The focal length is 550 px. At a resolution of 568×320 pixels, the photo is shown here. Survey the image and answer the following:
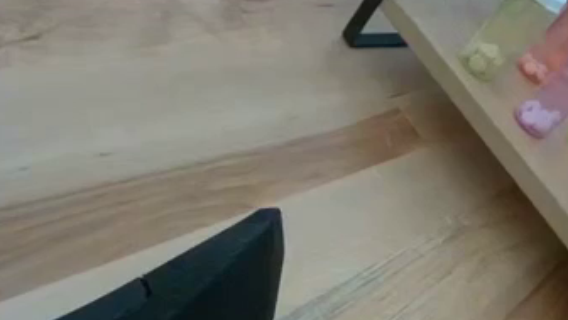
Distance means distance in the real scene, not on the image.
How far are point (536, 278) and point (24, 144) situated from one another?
24.3 centimetres

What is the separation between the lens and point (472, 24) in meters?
0.331

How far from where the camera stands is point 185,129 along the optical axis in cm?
24.1

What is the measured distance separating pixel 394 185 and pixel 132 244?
130mm

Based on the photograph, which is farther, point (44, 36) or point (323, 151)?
point (323, 151)

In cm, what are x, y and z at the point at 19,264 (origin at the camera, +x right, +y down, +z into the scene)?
(-7.8, 3.1, 18.4)

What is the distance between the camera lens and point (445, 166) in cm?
30.1

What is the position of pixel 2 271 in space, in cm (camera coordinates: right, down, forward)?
(-8.1, 3.3, 18.0)

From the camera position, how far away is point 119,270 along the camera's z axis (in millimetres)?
194

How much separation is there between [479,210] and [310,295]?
4.88 inches

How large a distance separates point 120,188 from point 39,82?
0.054m

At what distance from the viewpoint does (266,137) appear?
25.8 centimetres

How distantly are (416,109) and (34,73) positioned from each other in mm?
200

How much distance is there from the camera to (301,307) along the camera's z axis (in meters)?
0.212

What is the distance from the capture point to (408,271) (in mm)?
243

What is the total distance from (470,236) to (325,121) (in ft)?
0.316

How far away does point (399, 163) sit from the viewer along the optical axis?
0.941ft

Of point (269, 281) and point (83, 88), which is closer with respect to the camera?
point (269, 281)

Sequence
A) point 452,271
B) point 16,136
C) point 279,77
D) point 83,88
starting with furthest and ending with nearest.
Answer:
point 279,77 > point 452,271 > point 83,88 > point 16,136

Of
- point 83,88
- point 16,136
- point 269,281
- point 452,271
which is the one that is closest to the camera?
point 269,281

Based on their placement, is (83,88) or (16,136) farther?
(83,88)

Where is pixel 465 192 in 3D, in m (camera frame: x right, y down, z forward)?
(0.102, 0.018, 0.296)

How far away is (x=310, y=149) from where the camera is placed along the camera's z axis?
10.45 inches
